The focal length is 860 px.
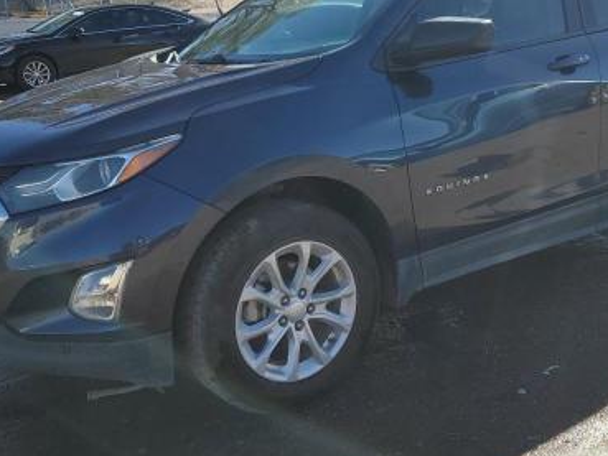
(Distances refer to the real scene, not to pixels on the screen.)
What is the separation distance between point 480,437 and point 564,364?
73 centimetres

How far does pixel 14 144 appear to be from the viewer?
327cm

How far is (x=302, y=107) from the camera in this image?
336 centimetres

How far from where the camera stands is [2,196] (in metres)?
3.17

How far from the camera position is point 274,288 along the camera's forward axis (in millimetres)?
3392

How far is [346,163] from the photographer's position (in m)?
3.41

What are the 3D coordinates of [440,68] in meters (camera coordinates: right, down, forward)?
(0.60, -0.70, 3.71)

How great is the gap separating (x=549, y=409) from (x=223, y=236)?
1458mm

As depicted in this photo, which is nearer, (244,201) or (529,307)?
(244,201)

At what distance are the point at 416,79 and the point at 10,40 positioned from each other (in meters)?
13.4

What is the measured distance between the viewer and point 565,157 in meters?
4.11

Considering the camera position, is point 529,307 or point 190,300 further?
point 529,307

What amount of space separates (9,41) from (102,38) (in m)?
1.59

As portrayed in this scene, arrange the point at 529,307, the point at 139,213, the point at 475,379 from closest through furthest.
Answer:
1. the point at 139,213
2. the point at 475,379
3. the point at 529,307

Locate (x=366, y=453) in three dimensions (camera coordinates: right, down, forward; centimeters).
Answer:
(23, 83, 319)

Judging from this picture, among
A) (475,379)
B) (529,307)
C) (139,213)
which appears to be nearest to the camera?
(139,213)

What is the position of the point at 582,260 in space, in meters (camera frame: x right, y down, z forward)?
(1.67, 0.20, 5.07)

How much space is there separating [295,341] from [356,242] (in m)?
0.47

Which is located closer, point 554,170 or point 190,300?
point 190,300

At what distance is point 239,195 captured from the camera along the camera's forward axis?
3.21 m

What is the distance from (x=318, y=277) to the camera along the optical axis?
3465 millimetres

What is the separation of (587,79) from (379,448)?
7.01 feet

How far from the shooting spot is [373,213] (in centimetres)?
358
